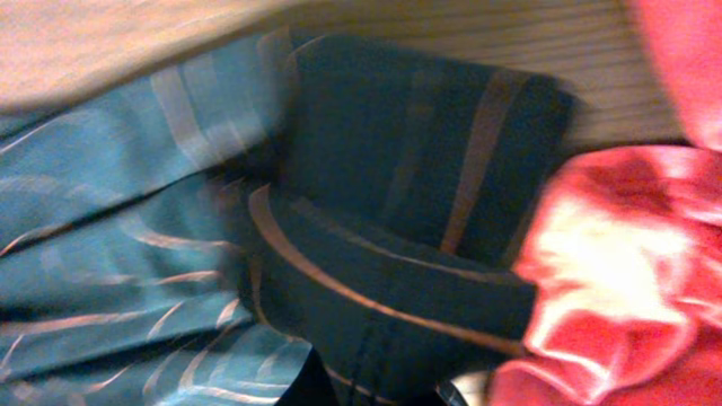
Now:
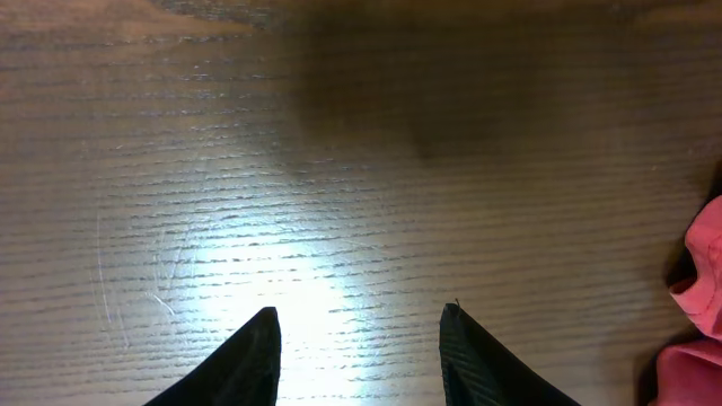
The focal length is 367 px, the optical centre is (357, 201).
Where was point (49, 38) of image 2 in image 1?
out of view
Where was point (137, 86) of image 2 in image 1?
out of view
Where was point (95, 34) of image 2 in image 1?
out of view
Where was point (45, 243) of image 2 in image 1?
out of view
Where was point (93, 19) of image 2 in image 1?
out of view
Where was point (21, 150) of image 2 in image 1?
out of view
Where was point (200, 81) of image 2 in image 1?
out of view
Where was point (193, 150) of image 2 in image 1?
out of view
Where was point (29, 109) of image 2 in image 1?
out of view
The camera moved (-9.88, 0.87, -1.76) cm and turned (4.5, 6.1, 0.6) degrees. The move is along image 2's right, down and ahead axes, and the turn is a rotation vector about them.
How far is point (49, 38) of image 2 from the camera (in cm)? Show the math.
Same point in image 1: out of view, so can't triangulate
Depth ~ 11.6 cm
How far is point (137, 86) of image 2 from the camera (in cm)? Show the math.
Same point in image 1: out of view, so can't triangulate
Depth ~ 12.3 cm
